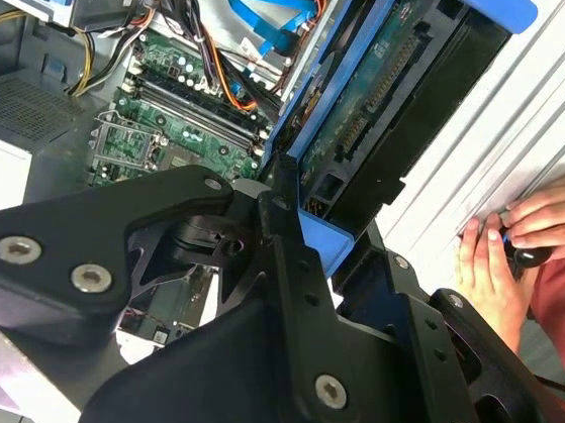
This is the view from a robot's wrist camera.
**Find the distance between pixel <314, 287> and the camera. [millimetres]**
87 millimetres

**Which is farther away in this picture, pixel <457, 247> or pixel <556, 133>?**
pixel <457, 247>

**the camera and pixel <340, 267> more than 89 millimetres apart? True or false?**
true

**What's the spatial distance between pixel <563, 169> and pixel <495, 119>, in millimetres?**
114 millimetres

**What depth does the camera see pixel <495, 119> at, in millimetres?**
451 millimetres

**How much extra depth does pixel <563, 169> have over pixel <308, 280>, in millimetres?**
386 millimetres

